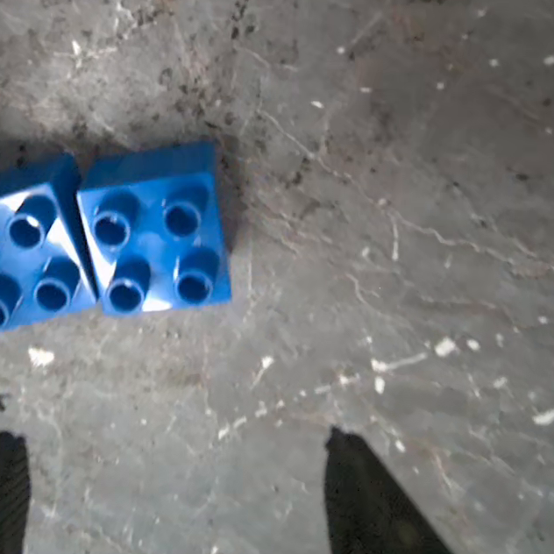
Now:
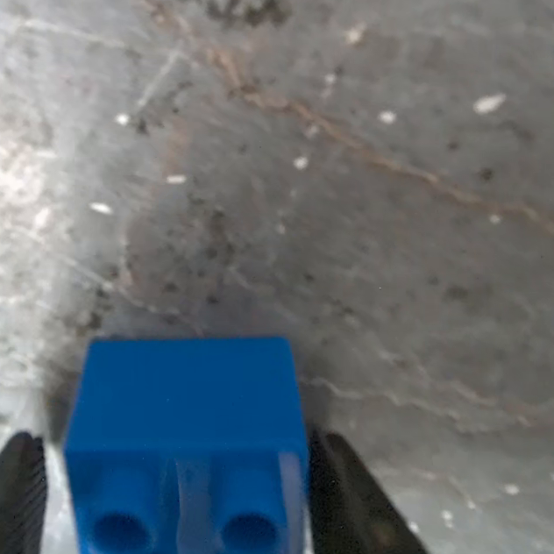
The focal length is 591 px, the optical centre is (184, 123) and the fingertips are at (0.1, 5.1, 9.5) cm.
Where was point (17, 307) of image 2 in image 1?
[250, 165]
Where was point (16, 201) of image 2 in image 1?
[266, 95]
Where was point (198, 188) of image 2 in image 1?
[377, 96]
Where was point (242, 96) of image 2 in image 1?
[412, 42]
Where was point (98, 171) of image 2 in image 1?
[320, 80]
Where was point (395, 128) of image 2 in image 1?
[497, 69]
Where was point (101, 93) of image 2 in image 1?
[331, 33]
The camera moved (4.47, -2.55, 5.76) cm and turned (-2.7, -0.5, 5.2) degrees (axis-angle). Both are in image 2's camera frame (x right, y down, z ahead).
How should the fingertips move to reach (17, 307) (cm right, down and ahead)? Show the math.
Match in image 1: (250, 165)
Lens distortion: small
With the camera's turn undone = (250, 165) rotated by (2.7, 0.5, -5.2) degrees = (257, 131)
Disparity in x = 257 - 17 = 240 px
Pixels from centre = 257 - 184 = 73 px
Depth = (focal length * move right - pixels from centre * move ahead) / disparity = (591 * 4.47 - 73 * 5.76) / 240 = (2641.77 - 420.48) / 240 = 2221.29 / 240 = 9.3 cm
Right of the camera: about -2.6 cm
Down from the camera: about 2.7 cm
Offset = (right, down, depth) - fingertips = (-2.6, 2.7, 9.3) - (0.1, 5.1, 9.5) = (-2.7, -2.4, -0.2) cm
Between the fingers? no
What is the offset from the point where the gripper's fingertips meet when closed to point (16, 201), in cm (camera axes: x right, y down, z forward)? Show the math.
Match in image 1: (266, 95)
Lens distortion: small
With the camera's turn undone = (266, 95) rotated by (2.7, 0.5, -5.2) degrees = (267, 59)
Disparity in x = 267 - 16 = 251 px
Pixels from centre = 267 - 184 = 83 px
Depth = (focal length * move right - pixels from centre * move ahead) / disparity = (591 * 4.47 - 83 * 5.76) / 251 = (2641.77 - 478.08) / 251 = 2163.69 / 251 = 8.6 cm
Right of the camera = (x - centre x) * depth / focal length = (16 - 184) * 8.6 / 591 = -2.4 cm
Down from the camera = (y - centre y) * depth / focal length = (201 - 123) * 8.6 / 591 = 1.1 cm
Offset = (right, down, depth) - fingertips = (-2.4, 1.1, 8.6) - (0.1, 5.1, 9.5) = (-2.5, -4.0, -0.9) cm
Between the fingers? no
